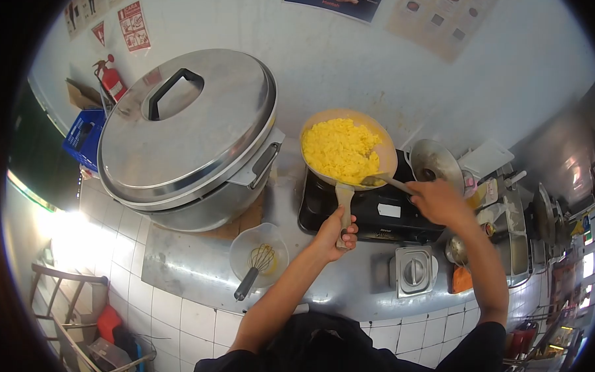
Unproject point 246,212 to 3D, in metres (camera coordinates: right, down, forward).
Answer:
(-0.181, 0.094, 0.691)

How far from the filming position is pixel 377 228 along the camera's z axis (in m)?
0.637

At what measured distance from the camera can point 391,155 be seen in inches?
23.64

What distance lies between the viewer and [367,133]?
2.133 ft

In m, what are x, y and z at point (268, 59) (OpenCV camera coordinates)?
(-0.133, -0.527, 0.723)

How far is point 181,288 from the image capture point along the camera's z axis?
54.9cm

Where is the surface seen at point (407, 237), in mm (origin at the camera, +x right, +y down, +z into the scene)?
(405, 192, 651)

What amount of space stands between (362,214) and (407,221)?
168 millimetres

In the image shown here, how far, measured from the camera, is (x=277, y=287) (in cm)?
34.8

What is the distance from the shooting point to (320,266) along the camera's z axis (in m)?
0.372

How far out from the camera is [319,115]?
63.7cm

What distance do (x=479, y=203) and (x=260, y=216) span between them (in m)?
0.956

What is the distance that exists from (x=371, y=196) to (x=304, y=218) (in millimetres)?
237

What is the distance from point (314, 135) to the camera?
0.615 metres

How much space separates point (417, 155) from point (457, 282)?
603mm

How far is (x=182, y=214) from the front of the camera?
54.1 centimetres

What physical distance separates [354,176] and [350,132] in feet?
0.555

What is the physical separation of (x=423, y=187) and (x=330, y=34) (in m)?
0.618
